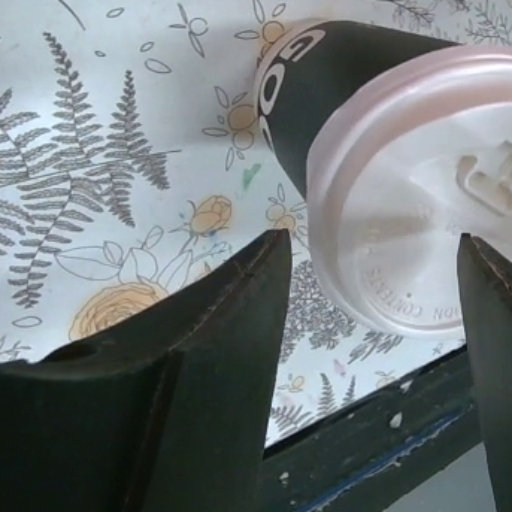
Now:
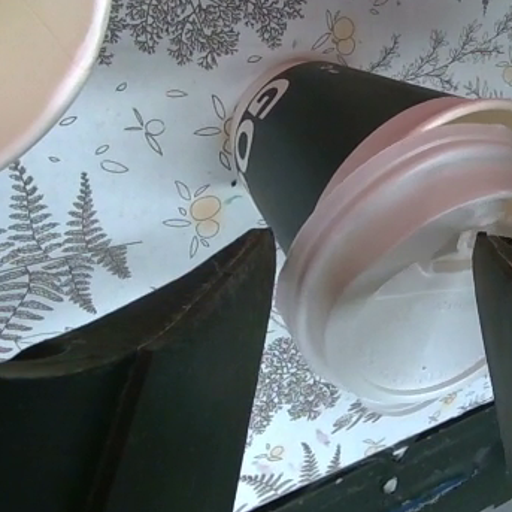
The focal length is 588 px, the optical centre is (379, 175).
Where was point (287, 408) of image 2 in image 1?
[309, 336]
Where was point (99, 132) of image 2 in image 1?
[144, 27]
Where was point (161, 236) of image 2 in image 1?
[200, 145]
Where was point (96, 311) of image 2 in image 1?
[134, 225]
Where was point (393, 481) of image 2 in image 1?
[398, 416]
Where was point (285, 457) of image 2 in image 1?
[305, 388]
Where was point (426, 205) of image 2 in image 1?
moved
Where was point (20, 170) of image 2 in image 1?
[66, 64]
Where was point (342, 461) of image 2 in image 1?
[356, 394]
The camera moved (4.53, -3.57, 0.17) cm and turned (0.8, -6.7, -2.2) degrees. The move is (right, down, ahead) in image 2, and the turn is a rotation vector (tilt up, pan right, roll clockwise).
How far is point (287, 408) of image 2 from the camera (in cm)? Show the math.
Match in image 1: (309, 336)
Lens distortion: small
With the camera's turn undone = (309, 336) rotated by (-0.8, 6.7, 2.2) degrees = (372, 342)
Disparity in x = 372 - 287 = 85 px
Pixels from centre = 372 - 379 = -7 px
Depth = (focal length * move right - pixels from centre * move ahead) / disparity = (588 * 4.53 - (-7) * 0.17) / 85 = (2663.64 - (-1.19)) / 85 = 2664.83 / 85 = 31.4 cm
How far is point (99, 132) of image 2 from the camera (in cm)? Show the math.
Match in image 1: (144, 27)
Lens distortion: small
With the camera's turn undone = (144, 27) rotated by (-0.8, 6.7, 2.2) degrees = (227, 34)
Disparity in x = 227 - 99 = 128 px
Pixels from centre = 227 - 379 = -152 px
Depth = (focal length * move right - pixels from centre * move ahead) / disparity = (588 * 4.53 - (-152) * 0.17) / 128 = (2663.64 - (-25.84)) / 128 = 2689.48 / 128 = 21.0 cm
